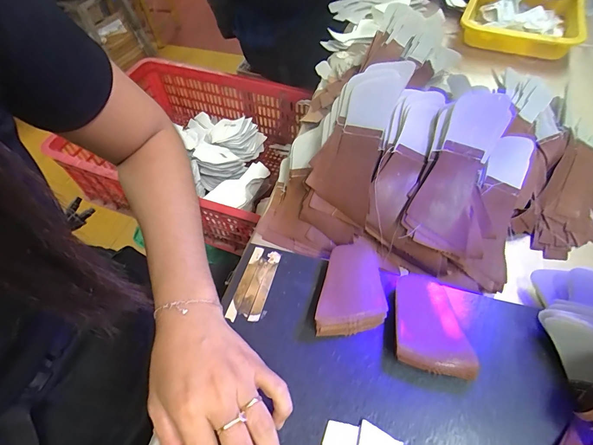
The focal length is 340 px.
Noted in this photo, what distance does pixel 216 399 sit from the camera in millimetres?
232

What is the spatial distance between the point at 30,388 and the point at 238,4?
841 mm

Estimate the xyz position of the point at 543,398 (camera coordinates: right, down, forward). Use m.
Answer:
(0.199, 0.141, 0.270)

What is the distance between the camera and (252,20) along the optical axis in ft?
2.704

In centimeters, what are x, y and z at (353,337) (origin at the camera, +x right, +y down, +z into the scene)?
(5.2, 10.4, 30.3)

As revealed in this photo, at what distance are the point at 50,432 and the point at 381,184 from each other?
1.241 ft

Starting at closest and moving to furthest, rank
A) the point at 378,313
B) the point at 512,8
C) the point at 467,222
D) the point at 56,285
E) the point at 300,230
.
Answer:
the point at 56,285 → the point at 378,313 → the point at 467,222 → the point at 300,230 → the point at 512,8

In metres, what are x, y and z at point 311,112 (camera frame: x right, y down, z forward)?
(0.023, -0.172, 0.523)

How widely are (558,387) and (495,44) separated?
1.862 feet

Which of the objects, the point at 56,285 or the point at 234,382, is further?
the point at 234,382

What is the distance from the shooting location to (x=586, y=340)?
259mm

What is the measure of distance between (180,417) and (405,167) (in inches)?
11.50

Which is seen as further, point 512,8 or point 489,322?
point 512,8

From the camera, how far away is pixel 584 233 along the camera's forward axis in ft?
1.254

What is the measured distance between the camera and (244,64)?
39.56 inches

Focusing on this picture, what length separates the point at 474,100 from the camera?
1.071ft

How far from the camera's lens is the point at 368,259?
13.03 inches

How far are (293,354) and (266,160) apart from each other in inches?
29.01

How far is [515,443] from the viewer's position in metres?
0.255

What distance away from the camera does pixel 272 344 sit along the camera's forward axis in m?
0.306

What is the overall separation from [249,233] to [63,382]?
0.449m

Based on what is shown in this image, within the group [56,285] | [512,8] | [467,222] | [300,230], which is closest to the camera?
[56,285]

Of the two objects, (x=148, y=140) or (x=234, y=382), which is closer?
(x=234, y=382)
